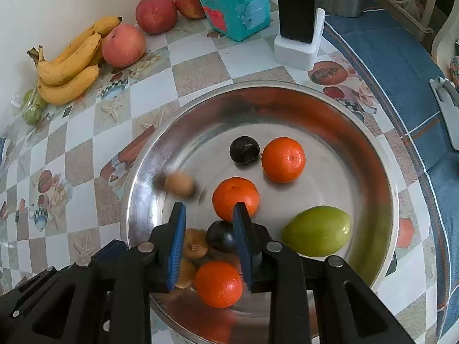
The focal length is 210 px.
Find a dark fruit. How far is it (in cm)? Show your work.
Position in the image: (244, 148)
Edge pixels: (231, 157), (257, 142)
Apparent size = sqrt((257 - 231)^2 + (157 - 142)^2) = 30 px
Actual size ≈ 2.6 cm
Distance = focal length * actual size / apparent size = 210 * 2.6 / 30 = 18.2 cm
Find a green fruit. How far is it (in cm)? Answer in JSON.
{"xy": [318, 232], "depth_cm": 12.1}
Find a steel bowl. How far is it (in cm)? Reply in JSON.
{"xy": [346, 174], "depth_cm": 15.3}
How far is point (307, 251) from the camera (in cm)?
12.6
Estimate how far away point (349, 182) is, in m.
0.150
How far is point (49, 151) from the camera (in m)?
0.285
